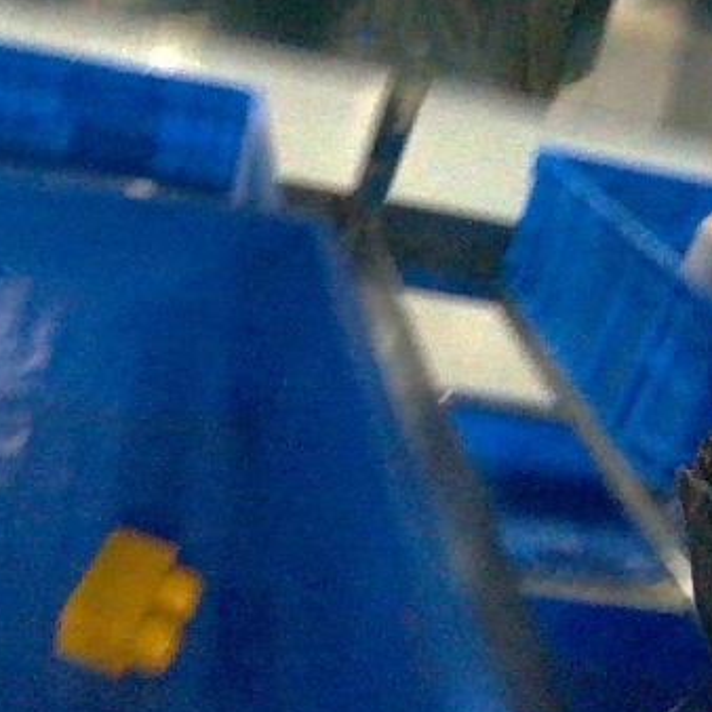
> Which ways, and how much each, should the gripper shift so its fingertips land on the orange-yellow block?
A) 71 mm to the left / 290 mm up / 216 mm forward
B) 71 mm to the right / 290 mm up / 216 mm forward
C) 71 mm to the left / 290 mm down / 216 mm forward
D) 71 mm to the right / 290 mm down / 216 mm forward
C) 71 mm to the left / 290 mm down / 216 mm forward
